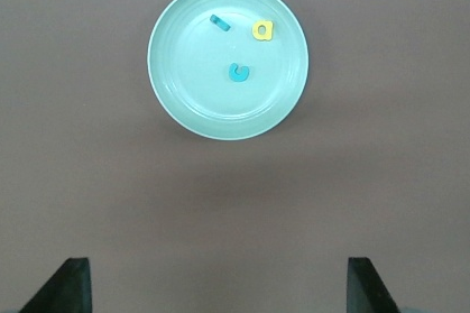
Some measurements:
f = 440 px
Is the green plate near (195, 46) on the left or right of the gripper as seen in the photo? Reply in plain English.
Left, as far as I can tell.
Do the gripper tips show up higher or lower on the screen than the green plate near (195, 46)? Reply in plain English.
In the camera image, the gripper tips appear lower than the green plate near (195, 46).
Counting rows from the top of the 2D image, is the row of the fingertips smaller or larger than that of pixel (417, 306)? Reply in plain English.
The row number is smaller for the fingertips.
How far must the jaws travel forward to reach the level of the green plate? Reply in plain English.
Roughly 39.4 centimeters ahead of the tips.
